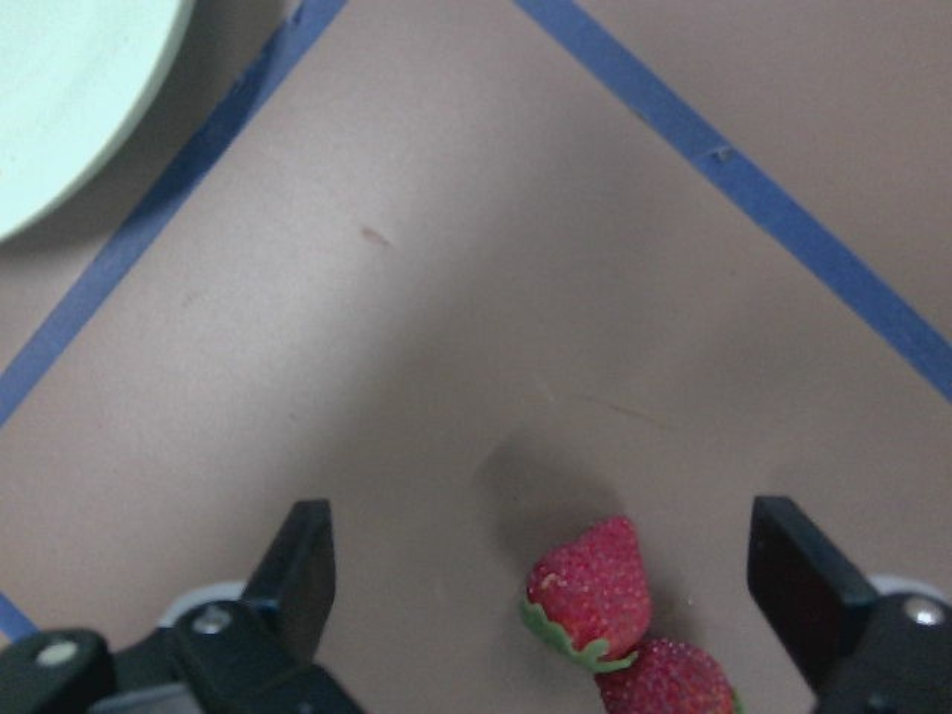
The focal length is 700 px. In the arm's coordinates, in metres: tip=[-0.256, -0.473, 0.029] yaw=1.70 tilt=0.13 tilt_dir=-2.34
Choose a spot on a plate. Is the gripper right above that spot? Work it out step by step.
Plate: pixel (84, 63)
Where the gripper would land: (541, 489)
Error right in the image ≈ -0.117 m
Error up in the image ≈ 0.112 m
Image right, in the arm's axes = (cos(yaw), sin(yaw)) = (cos(1.70), sin(1.70)) = (-0.129, 0.992)
Image up, in the arm's axes = (-sin(yaw), cos(yaw)) = (-0.992, -0.129)
Move = error right · image right + error up · image up = -0.117 · (-0.129, 0.992) + 0.112 · (-0.992, -0.129) = (-0.096, -0.131) m
Target = tip + move = (-0.256, -0.473) + (-0.096, -0.131) = (-0.352, -0.604) m
Length of the move = √((-0.096)² + (-0.131)²) = 0.162 m
Lined up (within 0.02 m)? 0.162 ≥ 0.02, so no
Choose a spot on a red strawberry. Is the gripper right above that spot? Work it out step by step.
Red strawberry: pixel (586, 603)
Where the gripper would land: (541, 489)
Error right in the image ≈ 0.011 m
Error up in the image ≈ -0.019 m
Image right, in the arm's axes = (cos(yaw), sin(yaw)) = (cos(1.70), sin(1.70)) = (-0.129, 0.992)
Image up, in the arm's axes = (-sin(yaw), cos(yaw)) = (-0.992, -0.129)
Move = error right · image right + error up · image up = 0.011 · (-0.129, 0.992) + (-0.019) · (-0.992, -0.129) = (0.017, 0.013) m
Target = tip + move = (-0.256, -0.473) + (0.017, 0.013) = (-0.239, -0.460) m
Length of the move = √(0.017² + 0.013²) = 0.021 m
Lined up (within 0.02 m)? 0.021 ≥ 0.02, so no
